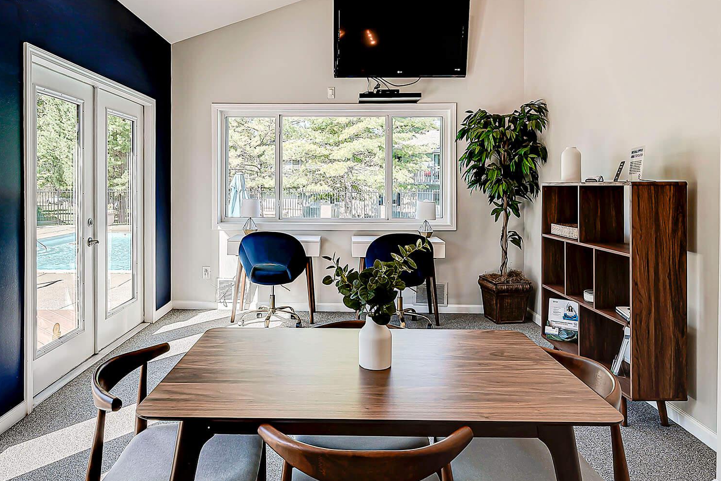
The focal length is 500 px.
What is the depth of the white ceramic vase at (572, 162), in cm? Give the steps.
Edge pixels: (571, 146), (571, 181)
True size ≈ 22.9 cm
Size in the image = 181 - 146 = 35 px
Distance = focal length * true size / size in the image = 500 * 22.9 / 35 = 327.1 cm
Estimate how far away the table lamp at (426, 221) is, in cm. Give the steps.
Edge pixels: (426, 200), (425, 237)
True size ≈ 33.6 cm
Size in the image = sqrt((426 - 425)^2 + (237 - 200)^2) = 37 px
Distance = focal length * true size / size in the image = 500 * 33.6 / 37 = 454.1 cm
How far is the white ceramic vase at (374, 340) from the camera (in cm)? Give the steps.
Edge pixels: (370, 316), (370, 370)
True size ≈ 16.3 cm
Size in the image = 370 - 316 = 54 px
Distance = focal length * true size / size in the image = 500 * 16.3 / 54 = 150.9 cm
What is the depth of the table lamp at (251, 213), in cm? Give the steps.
Edge pixels: (246, 198), (248, 234)
True size ≈ 33.6 cm
Size in the image = sqrt((248 - 246)^2 + (234 - 198)^2) = 36 px
Distance = focal length * true size / size in the image = 500 * 33.6 / 36 = 466.7 cm
